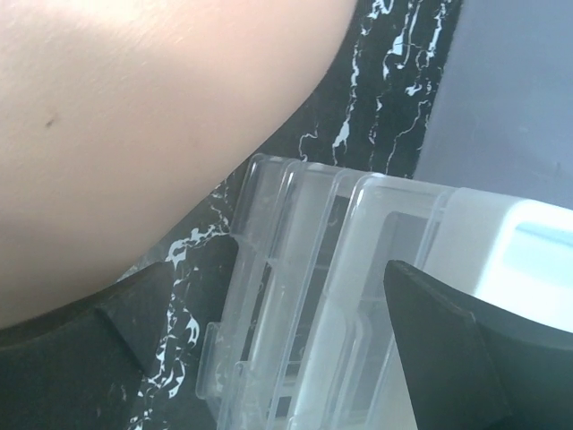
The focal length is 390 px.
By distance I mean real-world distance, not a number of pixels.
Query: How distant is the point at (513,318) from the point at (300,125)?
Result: 29.5 centimeters
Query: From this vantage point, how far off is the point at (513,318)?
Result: 8.7 centimeters
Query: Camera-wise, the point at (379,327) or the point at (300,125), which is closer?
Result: the point at (379,327)
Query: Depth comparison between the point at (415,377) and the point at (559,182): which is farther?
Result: the point at (559,182)
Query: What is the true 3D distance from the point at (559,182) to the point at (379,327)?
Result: 21.7 centimeters
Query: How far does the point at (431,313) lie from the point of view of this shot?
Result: 10.3 centimeters
